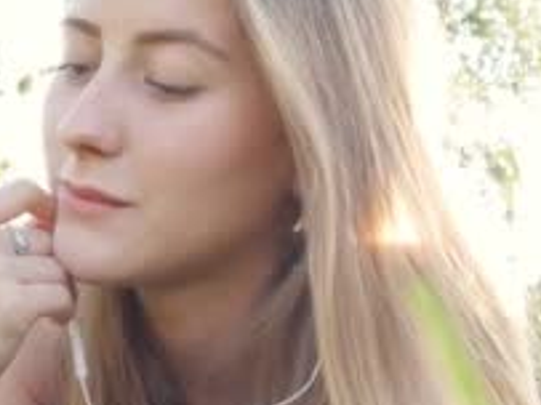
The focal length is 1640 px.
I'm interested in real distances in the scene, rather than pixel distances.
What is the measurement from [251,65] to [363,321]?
0.57m

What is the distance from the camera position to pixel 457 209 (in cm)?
344

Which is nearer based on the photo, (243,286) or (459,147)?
(243,286)

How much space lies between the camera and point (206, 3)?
3.17m

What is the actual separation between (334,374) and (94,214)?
54cm

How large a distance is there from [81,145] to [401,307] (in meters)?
0.65

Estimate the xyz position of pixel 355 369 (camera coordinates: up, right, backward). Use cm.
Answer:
(-29, 15, -289)

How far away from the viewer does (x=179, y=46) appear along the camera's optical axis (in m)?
3.09

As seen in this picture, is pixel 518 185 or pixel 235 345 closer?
pixel 235 345

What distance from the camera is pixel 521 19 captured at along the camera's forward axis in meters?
14.2

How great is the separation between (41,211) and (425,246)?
0.77 meters

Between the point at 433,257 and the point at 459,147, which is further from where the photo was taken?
the point at 459,147

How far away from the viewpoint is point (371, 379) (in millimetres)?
2864

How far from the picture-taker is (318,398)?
304 centimetres

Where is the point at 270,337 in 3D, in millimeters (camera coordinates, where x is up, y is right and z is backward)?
(-273, 0, -3323)

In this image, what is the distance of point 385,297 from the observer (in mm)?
3044

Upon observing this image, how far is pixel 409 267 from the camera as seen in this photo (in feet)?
10.2

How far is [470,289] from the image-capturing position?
3.22 metres

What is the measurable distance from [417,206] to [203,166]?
1.62 ft

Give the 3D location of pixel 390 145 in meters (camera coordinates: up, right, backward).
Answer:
(0.11, 0.24, -3.28)

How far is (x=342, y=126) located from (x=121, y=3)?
49 cm
